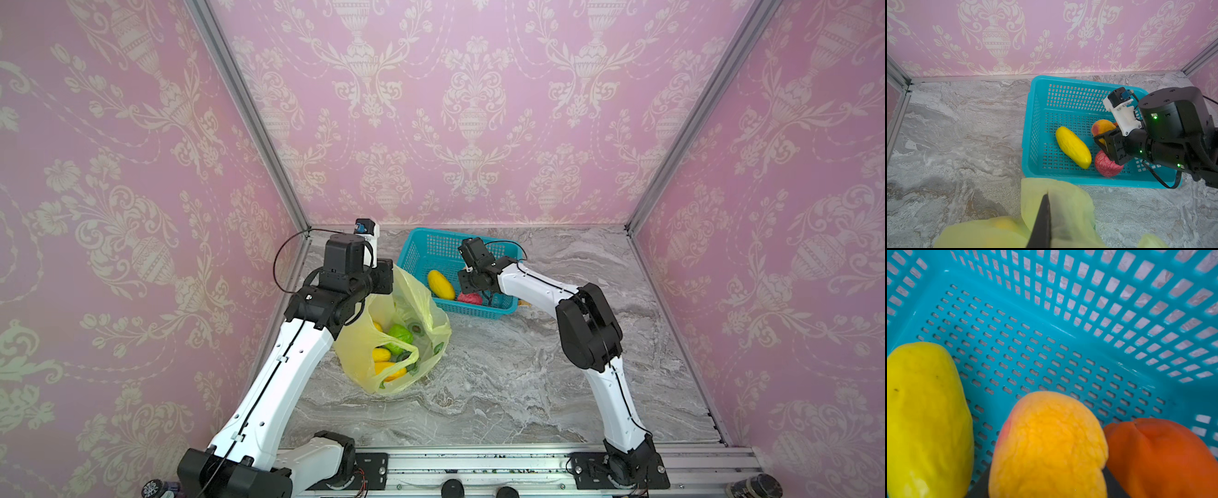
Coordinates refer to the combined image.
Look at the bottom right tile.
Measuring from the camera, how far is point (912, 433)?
80 mm

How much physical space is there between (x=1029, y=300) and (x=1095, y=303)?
66 millimetres

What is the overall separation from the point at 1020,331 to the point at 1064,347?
0.05m

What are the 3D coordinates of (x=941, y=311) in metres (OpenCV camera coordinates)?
(-0.121, -0.065, 0.144)

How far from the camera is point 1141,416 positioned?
141 mm

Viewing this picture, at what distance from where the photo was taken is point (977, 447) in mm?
129

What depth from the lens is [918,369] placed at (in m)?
0.09

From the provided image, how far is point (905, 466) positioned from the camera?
0.254 feet

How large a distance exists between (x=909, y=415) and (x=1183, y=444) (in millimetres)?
160

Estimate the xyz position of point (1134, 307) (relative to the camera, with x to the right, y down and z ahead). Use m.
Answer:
(0.056, -0.044, 0.099)

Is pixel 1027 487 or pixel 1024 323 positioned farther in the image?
pixel 1024 323

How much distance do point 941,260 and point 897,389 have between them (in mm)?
128

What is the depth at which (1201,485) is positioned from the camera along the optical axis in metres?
0.07

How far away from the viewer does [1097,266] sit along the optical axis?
0.09m

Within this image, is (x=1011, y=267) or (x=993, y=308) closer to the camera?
(x=1011, y=267)

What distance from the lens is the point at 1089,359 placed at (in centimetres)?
14.6

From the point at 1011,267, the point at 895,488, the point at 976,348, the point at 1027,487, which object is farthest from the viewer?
the point at 976,348
